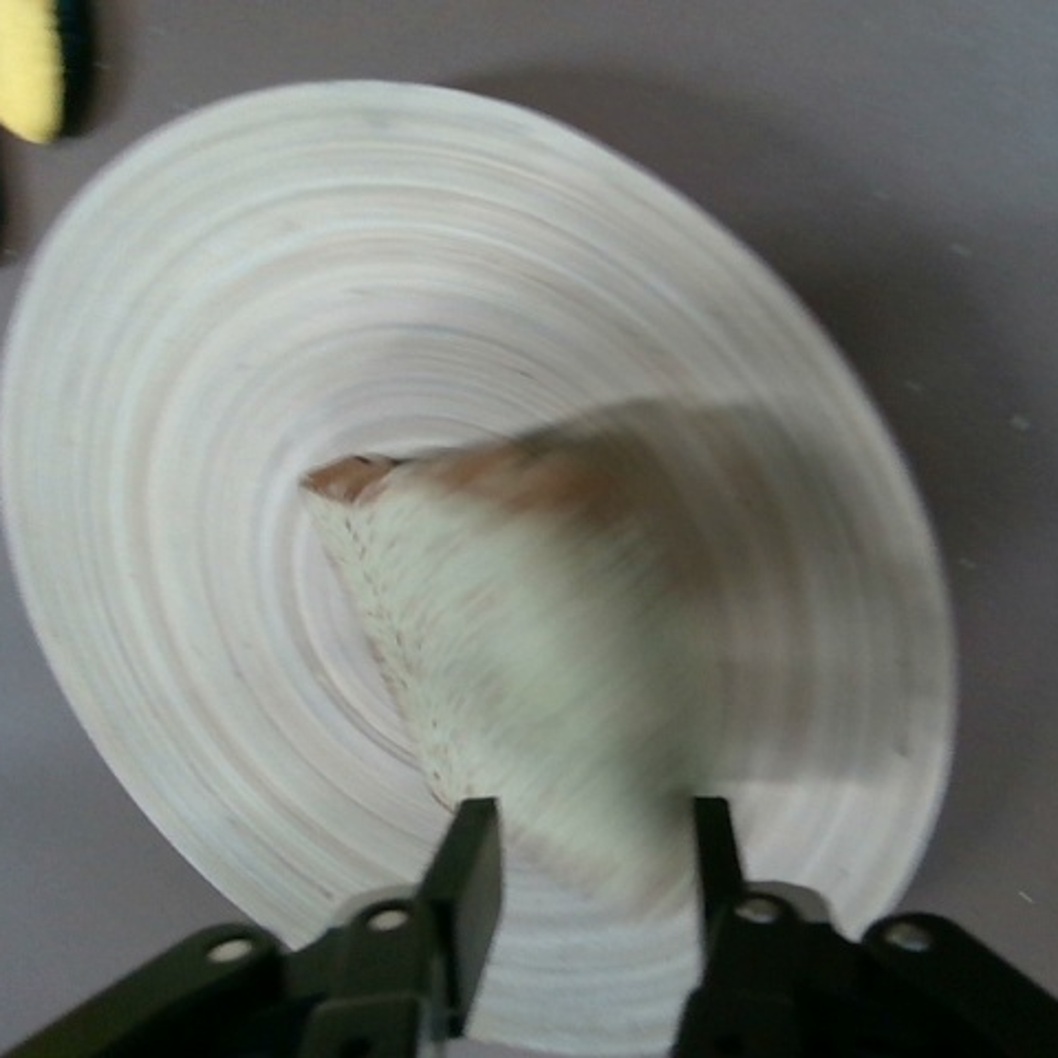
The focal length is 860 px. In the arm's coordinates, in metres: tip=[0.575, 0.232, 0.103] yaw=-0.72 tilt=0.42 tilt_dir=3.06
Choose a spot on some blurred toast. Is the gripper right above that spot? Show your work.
Blurred toast: at (534, 662)
Going straight down, the gripper lands at: (611, 811)
Gap right in the picture ≈ -0.019 m
Gap up in the picture ≈ 0.027 m
Picture right, in the arm's axes = (cos(yaw), sin(yaw)) = (cos(-0.72), sin(-0.72)) = (0.752, -0.659)
Picture up, in the arm's axes = (-sin(yaw), cos(yaw)) = (0.659, 0.752)
Move = gap right * picture right + gap up * picture up = -0.019 * (0.752, -0.659) + 0.027 * (0.659, 0.752) = (0.004, 0.033) m
Target = tip + move = (0.575, 0.232) + (0.004, 0.033) = (0.579, 0.265) m
Length of the move = sqrt(0.004^2 + 0.033^2) = 0.033 m
Lined up (within 0.02 m)? 0.033 >= 0.02, so no
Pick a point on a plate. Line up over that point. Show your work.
Plate: at (184, 400)
Going straight down, the gripper lands at: (611, 811)
Gap right in the picture ≈ -0.166 m
Gap up in the picture ≈ 0.060 m
Picture right, in the arm's axes = (cos(yaw), sin(yaw)) = (cos(-0.72), sin(-0.72)) = (0.752, -0.659)
Picture up, in the arm's axes = (-sin(yaw), cos(yaw)) = (0.659, 0.752)
Move = gap right * picture right + gap up * picture up = -0.166 * (0.752, -0.659) + 0.060 * (0.659, 0.752) = (-0.085, 0.155) m
Target = tip + move = (0.575, 0.232) + (-0.085, 0.155) = (0.490, 0.387) m
Length of the move = sqrt((-0.085)^2 + 0.155^2) = 0.177 m
Already lined up (within 0.02 m)? 0.177 >= 0.02, so no
